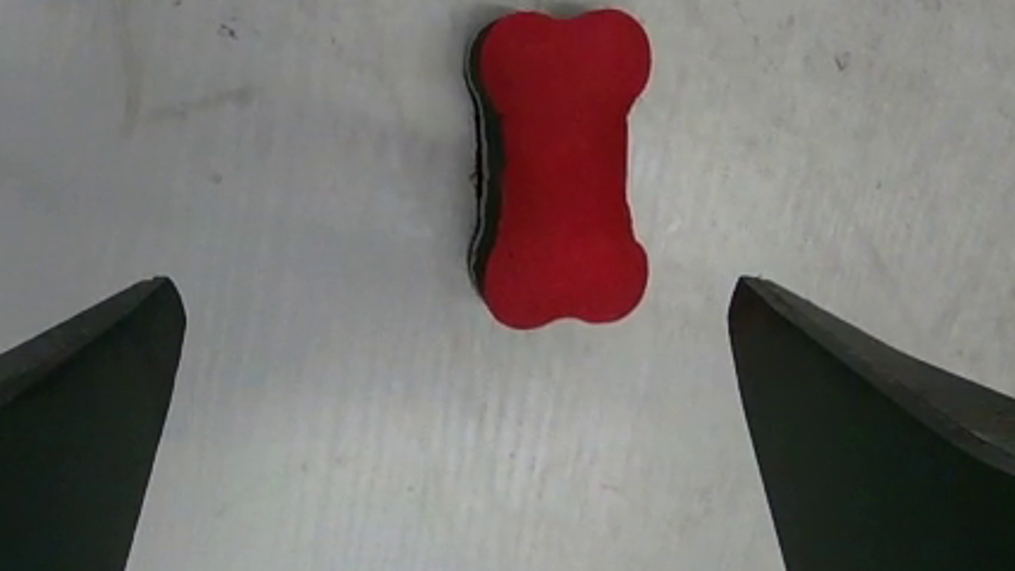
**Question:** What's the biggest dimension of the eraser (mm)?
**Answer:** 68 mm

**Question:** What's the minimum gripper opening that fits around the eraser (mm)?
**Answer:** 36 mm

**Question:** How far off is the eraser from whoever took this picture (mm)?
**Answer:** 210 mm

